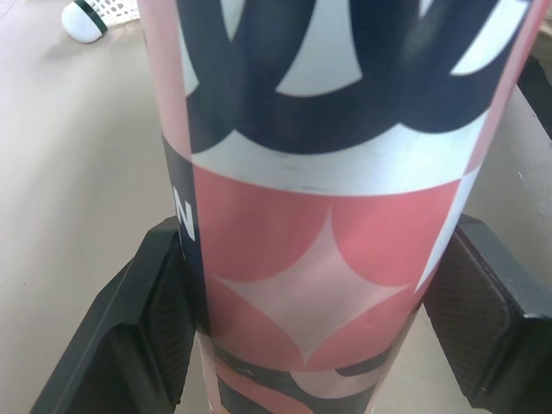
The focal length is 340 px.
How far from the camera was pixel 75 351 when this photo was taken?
5.6 cm

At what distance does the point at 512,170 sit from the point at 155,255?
19.8 cm

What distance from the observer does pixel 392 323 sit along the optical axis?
0.064 meters

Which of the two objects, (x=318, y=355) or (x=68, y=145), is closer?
(x=318, y=355)

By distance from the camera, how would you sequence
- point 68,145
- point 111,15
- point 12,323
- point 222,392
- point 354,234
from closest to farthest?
1. point 354,234
2. point 222,392
3. point 12,323
4. point 68,145
5. point 111,15

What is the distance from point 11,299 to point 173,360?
117mm

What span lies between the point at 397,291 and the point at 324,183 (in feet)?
0.081

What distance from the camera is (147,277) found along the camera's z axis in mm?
61

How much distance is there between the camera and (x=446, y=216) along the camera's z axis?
0.056 metres

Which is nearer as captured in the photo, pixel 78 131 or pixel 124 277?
pixel 124 277

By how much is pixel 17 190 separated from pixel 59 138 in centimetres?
3.7

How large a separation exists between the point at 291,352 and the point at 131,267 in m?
0.034

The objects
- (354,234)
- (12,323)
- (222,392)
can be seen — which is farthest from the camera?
(12,323)

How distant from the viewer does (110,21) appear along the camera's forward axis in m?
0.237

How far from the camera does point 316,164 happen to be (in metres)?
0.050

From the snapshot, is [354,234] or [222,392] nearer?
[354,234]

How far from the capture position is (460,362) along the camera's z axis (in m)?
0.069

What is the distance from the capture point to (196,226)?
0.058m

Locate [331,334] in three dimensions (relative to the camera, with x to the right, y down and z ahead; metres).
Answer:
(0.010, 0.023, 0.060)

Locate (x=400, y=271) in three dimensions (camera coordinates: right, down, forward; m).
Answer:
(0.021, 0.011, 0.057)

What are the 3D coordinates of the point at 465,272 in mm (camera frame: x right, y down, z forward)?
(37, 13, 65)

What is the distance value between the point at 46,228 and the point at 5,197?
32 millimetres

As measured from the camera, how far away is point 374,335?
0.205ft
